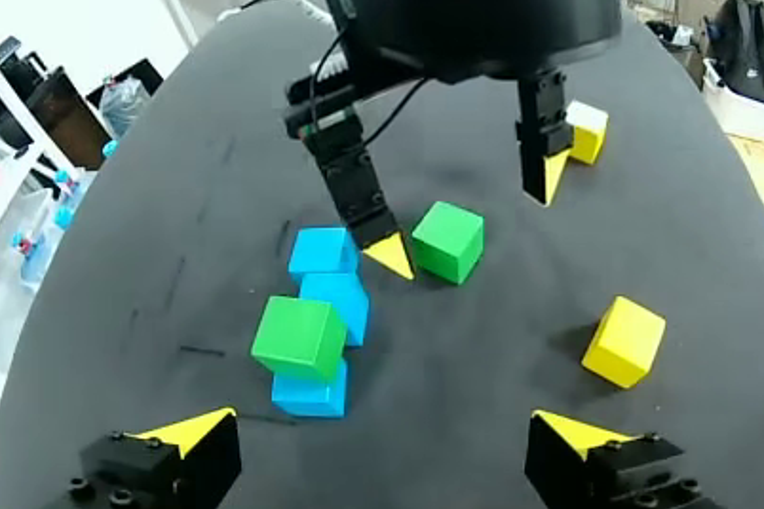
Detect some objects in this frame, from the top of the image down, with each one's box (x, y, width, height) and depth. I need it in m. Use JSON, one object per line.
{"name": "yellow cube", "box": [566, 101, 42, 64], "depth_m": 0.237}
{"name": "plastic bottle", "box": [53, 169, 42, 42], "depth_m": 1.058}
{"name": "green cube", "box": [412, 201, 73, 84], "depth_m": 0.209}
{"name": "blue cube", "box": [289, 228, 70, 57], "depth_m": 0.224}
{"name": "blue cube", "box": [298, 273, 71, 75], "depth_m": 0.204}
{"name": "yellow cube", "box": [582, 296, 83, 93], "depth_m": 0.159}
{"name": "green cube", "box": [251, 296, 95, 86], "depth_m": 0.164}
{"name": "blue cube", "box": [272, 361, 76, 57], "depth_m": 0.180}

